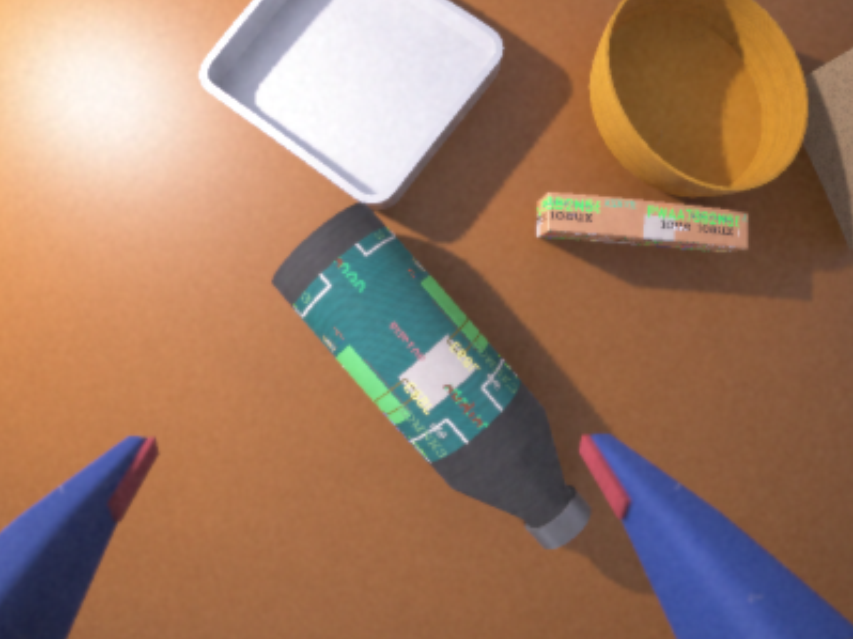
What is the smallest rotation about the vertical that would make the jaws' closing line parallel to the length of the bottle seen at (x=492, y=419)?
49°
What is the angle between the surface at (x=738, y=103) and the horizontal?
0°
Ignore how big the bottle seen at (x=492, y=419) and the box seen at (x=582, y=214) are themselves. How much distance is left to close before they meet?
0.051 meters
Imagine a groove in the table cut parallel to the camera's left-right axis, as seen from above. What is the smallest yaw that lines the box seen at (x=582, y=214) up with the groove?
3°
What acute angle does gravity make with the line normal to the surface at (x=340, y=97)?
0°
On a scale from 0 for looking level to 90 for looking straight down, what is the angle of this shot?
86°
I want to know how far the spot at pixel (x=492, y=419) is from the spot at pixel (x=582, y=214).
0.097 meters
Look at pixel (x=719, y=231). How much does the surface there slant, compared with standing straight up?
90°
